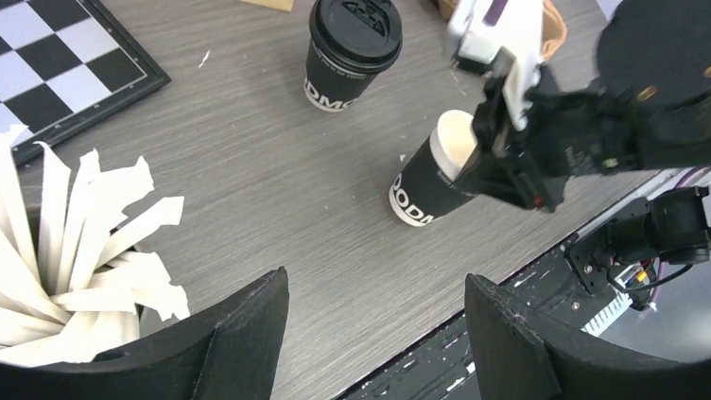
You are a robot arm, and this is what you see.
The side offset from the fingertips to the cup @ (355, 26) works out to 2.1 centimeters to the left.
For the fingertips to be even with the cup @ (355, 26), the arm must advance 29.6 centimeters.
